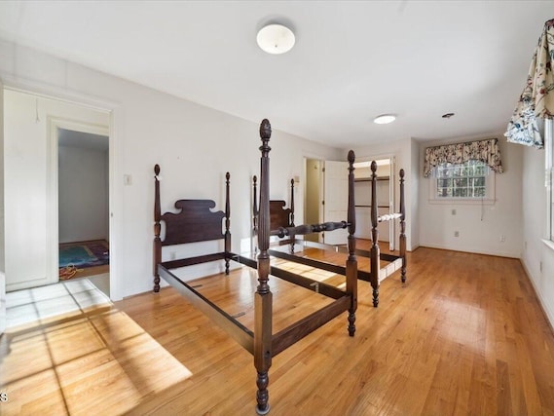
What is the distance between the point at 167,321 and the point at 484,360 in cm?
241

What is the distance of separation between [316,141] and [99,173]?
223 inches

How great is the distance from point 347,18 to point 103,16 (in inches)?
67.9

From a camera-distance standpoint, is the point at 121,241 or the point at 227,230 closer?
the point at 121,241

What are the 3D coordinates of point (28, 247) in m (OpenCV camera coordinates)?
(-2.99, 0.48, 2.88)

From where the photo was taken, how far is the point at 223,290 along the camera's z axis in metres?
2.69

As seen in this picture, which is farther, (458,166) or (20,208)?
(458,166)

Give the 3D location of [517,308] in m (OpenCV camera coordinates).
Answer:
(2.35, 0.98, 2.11)

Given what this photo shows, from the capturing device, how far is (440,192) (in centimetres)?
475

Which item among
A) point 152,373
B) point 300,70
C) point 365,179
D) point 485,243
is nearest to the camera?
point 152,373

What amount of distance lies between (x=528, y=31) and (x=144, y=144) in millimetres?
3643

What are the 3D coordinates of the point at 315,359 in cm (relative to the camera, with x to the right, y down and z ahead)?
(27, 102, 152)

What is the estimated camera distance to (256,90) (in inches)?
106

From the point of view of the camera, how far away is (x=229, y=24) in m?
1.70

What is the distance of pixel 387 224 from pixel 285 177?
9.63 feet

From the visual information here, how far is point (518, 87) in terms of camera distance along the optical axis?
8.00ft

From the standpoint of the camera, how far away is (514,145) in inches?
155

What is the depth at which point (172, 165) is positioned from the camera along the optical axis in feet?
9.50

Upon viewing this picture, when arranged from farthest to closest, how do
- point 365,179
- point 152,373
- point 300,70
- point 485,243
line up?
point 365,179
point 485,243
point 300,70
point 152,373

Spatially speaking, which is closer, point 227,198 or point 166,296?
point 166,296

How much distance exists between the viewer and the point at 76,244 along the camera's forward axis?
18.1 ft

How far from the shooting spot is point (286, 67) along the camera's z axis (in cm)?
221

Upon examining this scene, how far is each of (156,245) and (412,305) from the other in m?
2.85
